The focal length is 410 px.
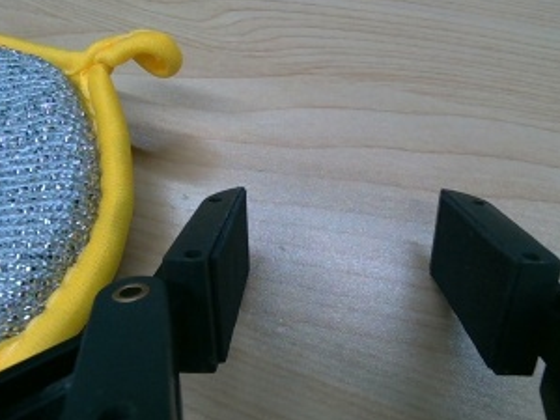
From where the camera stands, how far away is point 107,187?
0.10 meters

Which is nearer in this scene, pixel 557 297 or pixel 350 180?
pixel 557 297

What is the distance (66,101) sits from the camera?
0.343 ft

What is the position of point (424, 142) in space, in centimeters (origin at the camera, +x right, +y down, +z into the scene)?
(4.7, -2.2, 12.9)

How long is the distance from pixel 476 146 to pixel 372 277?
5.8cm

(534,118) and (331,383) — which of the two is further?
(534,118)

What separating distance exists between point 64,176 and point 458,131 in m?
0.12

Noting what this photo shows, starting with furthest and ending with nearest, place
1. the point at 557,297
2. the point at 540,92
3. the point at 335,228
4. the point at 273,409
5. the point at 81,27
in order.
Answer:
the point at 81,27
the point at 540,92
the point at 335,228
the point at 273,409
the point at 557,297

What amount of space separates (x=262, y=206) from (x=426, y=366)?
0.06m

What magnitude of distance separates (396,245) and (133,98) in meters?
0.10

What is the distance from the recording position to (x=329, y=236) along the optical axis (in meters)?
0.12

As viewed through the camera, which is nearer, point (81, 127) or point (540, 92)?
point (81, 127)

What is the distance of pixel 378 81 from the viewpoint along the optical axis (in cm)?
14.3

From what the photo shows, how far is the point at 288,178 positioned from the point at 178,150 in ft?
0.12

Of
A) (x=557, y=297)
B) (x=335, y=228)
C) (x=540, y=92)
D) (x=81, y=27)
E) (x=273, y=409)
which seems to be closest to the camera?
(x=557, y=297)

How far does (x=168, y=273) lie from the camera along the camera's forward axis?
6.8 centimetres

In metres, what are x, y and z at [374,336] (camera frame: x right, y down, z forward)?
(0.024, 0.032, 0.101)

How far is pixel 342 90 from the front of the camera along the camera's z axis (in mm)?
141

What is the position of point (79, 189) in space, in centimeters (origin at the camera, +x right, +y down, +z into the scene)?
(-4.5, -0.5, 9.4)

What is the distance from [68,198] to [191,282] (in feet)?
0.14

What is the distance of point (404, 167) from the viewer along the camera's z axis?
0.409 ft

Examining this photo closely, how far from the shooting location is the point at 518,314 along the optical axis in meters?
0.07

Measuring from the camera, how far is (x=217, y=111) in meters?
0.14
